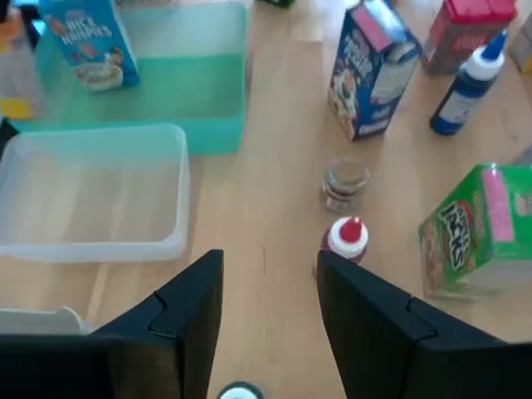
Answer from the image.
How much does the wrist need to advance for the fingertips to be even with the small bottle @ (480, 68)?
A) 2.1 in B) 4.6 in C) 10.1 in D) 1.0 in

C) 10.1 in

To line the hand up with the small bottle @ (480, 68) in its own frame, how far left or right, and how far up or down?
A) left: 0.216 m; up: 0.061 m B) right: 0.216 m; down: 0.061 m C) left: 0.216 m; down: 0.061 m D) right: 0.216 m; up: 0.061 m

D) right: 0.216 m; up: 0.061 m

